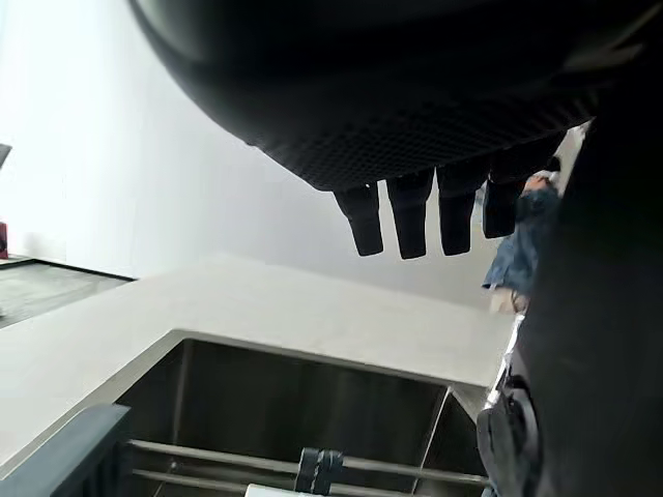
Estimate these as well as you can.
**Could you figure out which of the point at 269,314 and the point at 536,369 is farther away?
1. the point at 536,369 2. the point at 269,314**
2.

**Next, the distance between the point at 528,126 and the point at 501,142.**
0.5 cm

**Tell me the distance from the viewpoint to the point at 415,150.
1. 19.7 cm 2. 11.6 cm 3. 33.4 cm 4. 6.9 cm**
4.

**How far away from the viewer does the point at 575,345 sit?
1. 3.8 cm 2. 6.5 cm**
2.

